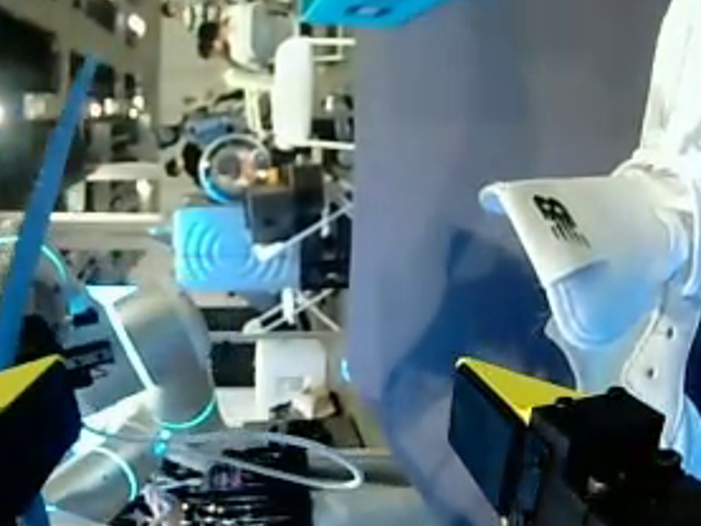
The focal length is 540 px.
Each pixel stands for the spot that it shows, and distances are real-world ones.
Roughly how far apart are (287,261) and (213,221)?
525 mm

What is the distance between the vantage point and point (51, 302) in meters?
0.348

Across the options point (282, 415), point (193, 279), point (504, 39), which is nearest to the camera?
point (504, 39)

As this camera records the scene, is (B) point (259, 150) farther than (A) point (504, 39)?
Yes

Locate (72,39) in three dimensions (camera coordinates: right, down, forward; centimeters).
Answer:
(-395.0, -314.6, 636.4)

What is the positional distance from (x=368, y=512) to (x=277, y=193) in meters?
1.827

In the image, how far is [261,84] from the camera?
2.969 m

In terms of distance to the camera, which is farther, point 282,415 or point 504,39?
point 282,415

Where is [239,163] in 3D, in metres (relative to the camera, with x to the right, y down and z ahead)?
(-0.693, -0.621, 3.231)

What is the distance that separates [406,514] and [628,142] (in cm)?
149.1

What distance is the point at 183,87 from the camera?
629.2cm

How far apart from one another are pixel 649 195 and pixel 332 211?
2.885 m

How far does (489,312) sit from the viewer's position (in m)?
0.530

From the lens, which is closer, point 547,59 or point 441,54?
point 547,59

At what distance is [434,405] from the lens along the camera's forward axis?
0.665 metres

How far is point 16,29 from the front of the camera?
5808mm

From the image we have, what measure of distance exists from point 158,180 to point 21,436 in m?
6.512

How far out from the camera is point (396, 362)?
0.819 metres

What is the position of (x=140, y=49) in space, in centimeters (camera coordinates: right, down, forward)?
(-294.6, -300.3, 667.5)

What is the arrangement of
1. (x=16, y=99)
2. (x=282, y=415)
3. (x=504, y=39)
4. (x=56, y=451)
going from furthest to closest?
1. (x=16, y=99)
2. (x=282, y=415)
3. (x=504, y=39)
4. (x=56, y=451)

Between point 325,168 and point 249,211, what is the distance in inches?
24.56

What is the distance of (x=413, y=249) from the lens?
0.737 meters

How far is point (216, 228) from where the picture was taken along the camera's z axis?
3.195m
